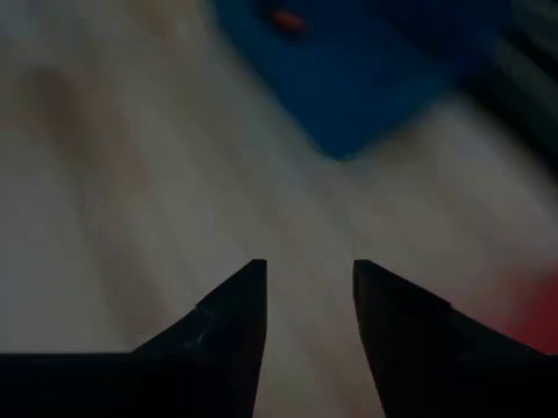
Farther one, the surface at [307, 398] or the surface at [521, 87]?

The surface at [521, 87] is further away.

Where along the depth axis is the surface at [470, 27], counting from the camera? (in mm) No need to be exact.

I'd say 232 mm.

Which is closest to the camera between the surface at [14, 254] and the surface at [80, 67]?

Pretty sure it's the surface at [14, 254].

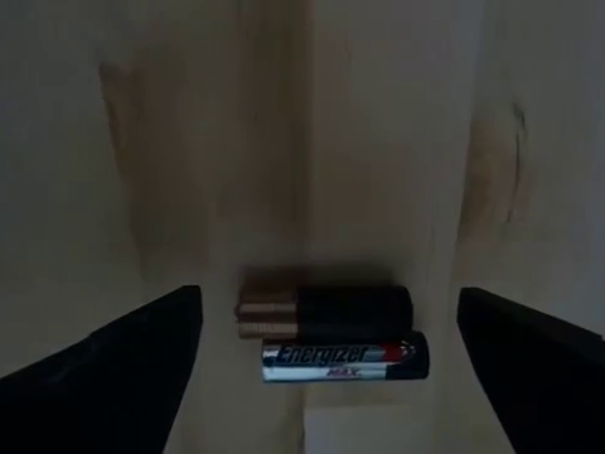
Farther one, the surface at [192, 241] or the surface at [250, 418]?

The surface at [250, 418] is further away.

Where along the depth axis is the surface at [39, 23], counting from the camera? (in mm) No need to be exact.

I'd say 87 mm.

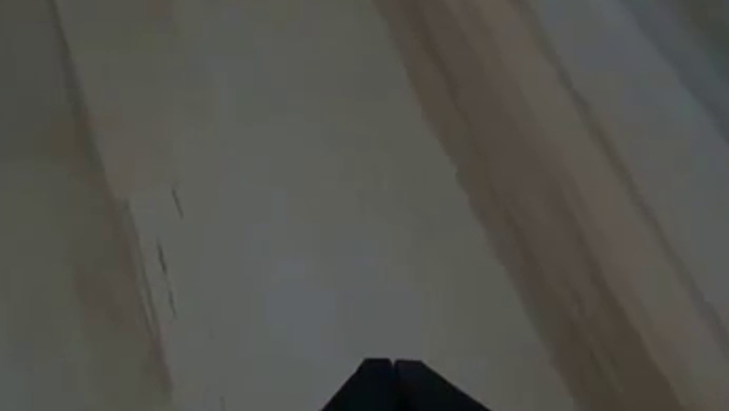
Where along the depth axis is the surface at [224, 378], counting from the camera? (in mm) No need to be exact.

I'd say 200 mm.

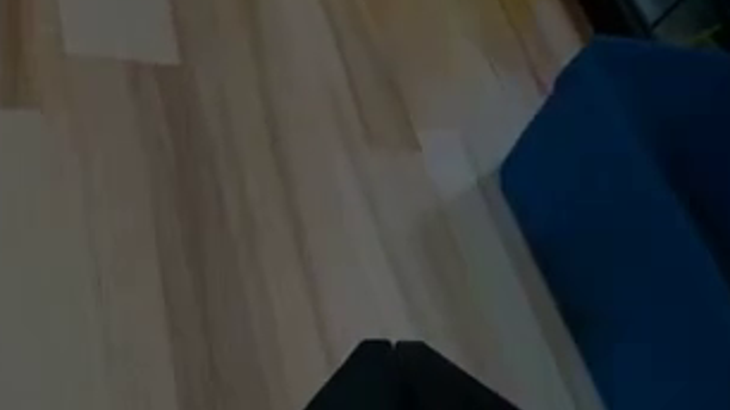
Where along the depth axis is the surface at [316, 91], counting from the camera? (in mm) No need to be exact.

I'd say 303 mm.

